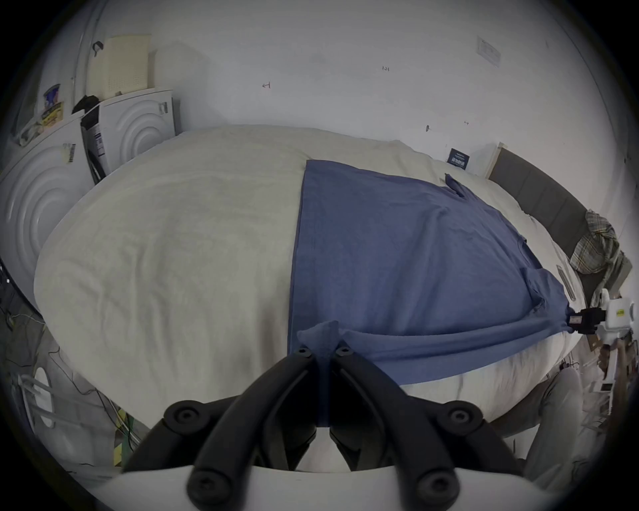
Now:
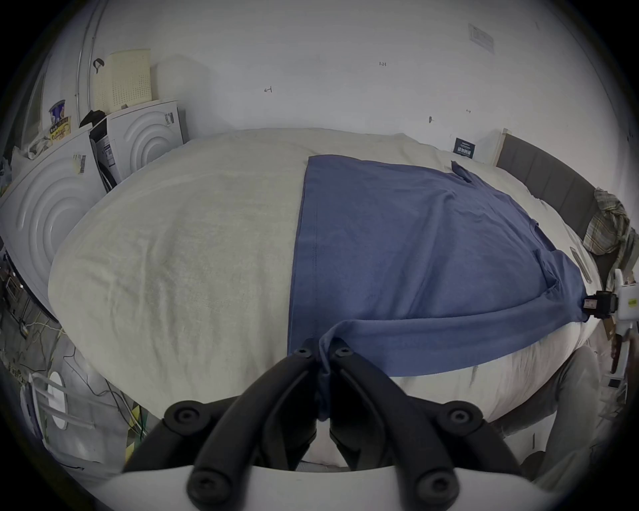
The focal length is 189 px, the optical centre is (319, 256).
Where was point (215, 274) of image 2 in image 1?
[211, 293]
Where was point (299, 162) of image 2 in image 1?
[295, 167]
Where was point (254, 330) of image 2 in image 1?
[254, 356]
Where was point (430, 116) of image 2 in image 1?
[428, 125]
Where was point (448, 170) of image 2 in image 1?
[442, 183]
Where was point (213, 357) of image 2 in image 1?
[215, 382]
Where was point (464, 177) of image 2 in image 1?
[457, 191]
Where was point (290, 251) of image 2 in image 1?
[288, 271]
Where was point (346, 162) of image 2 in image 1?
[344, 171]
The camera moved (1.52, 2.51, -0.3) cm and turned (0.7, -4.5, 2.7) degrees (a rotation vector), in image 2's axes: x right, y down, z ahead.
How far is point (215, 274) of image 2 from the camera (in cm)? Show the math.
Match in image 1: (211, 293)
Lens distortion: too large to triangulate
Estimated depth ≈ 17.5 cm
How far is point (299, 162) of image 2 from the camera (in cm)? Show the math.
Match in image 1: (295, 167)
Lens distortion: too large to triangulate
Estimated depth ≈ 39.4 cm
